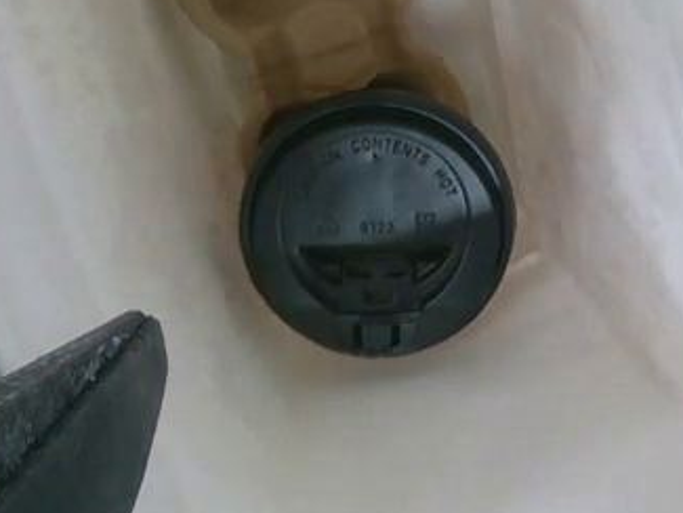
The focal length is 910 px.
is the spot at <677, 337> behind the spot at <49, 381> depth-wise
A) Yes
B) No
A) Yes

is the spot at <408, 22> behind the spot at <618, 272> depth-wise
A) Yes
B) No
A) Yes

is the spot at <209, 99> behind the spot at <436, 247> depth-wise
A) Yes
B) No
A) Yes

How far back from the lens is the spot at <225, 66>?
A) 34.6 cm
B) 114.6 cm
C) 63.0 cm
A) 34.6 cm

